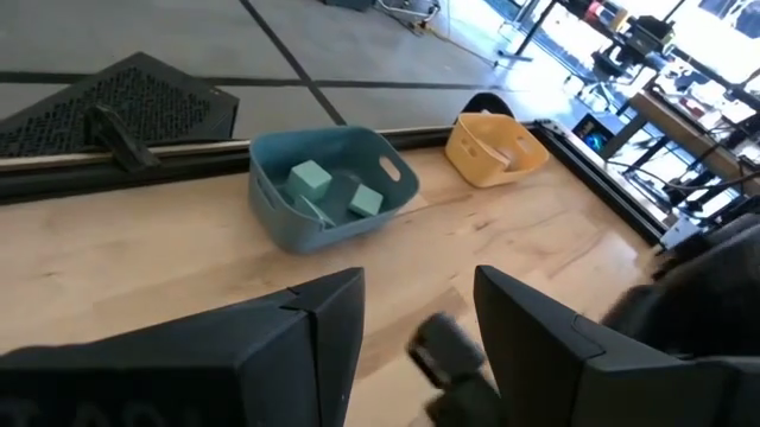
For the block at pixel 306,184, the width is 3.9 centimeters.
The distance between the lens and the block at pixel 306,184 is 36.4 centimeters.
